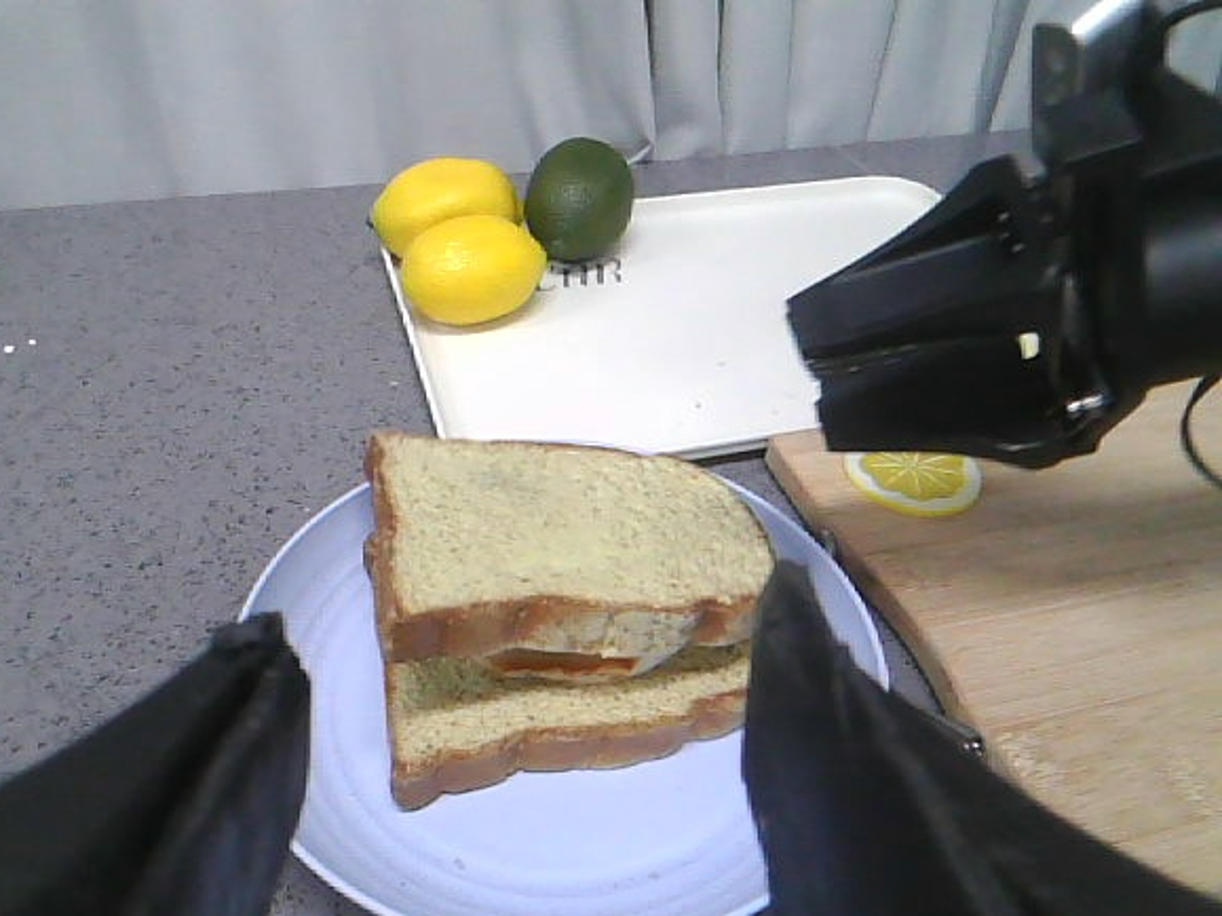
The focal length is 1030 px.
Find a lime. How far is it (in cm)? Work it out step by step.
Pixel: (581, 188)
Endpoints: (579, 138), (579, 260)
Apparent size = 260 − 138 = 122 px
Actual size ≈ 7.3 cm
Distance from the camera = focal length × actual size / apparent size = 1030 × 7.3 / 122 = 61.6 cm
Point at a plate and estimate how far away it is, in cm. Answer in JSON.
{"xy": [634, 860], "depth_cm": 32.8}
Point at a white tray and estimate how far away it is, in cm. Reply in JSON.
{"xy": [657, 349], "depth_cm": 56.6}
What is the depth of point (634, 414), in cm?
51.6
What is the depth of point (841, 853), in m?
0.091
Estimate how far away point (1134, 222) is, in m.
0.266
